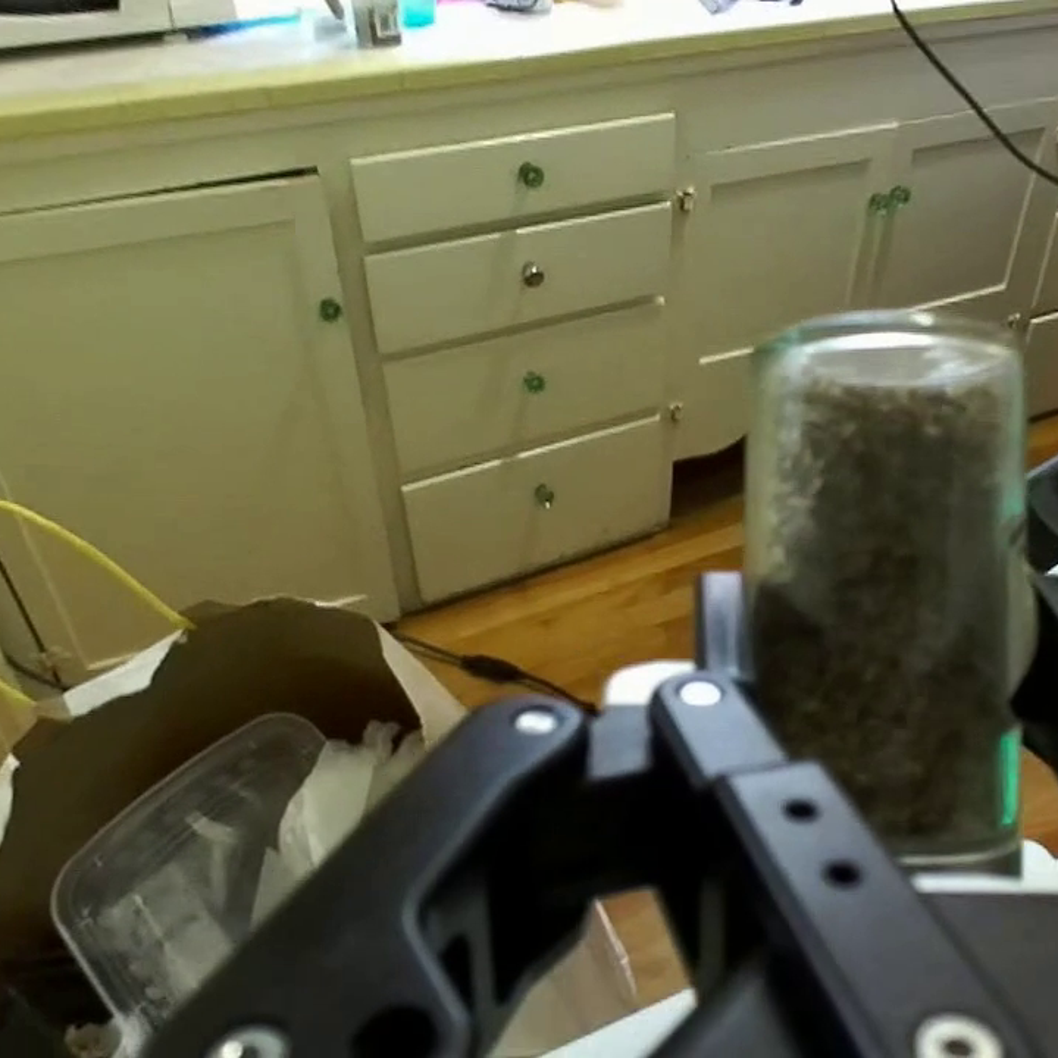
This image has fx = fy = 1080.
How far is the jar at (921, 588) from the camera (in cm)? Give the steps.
Physical span ≈ 4.1 cm
Edge pixels: (745, 597), (1028, 583)
Span in pixels = √((1028 - 745)² + (597 - 583)²) = 283 px
Depth = focal length × physical span / span in pixels = 1080 × 4.1 / 283 = 15.6 cm
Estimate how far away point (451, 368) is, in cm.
156.9
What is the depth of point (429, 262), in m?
1.453
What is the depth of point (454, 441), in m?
1.649
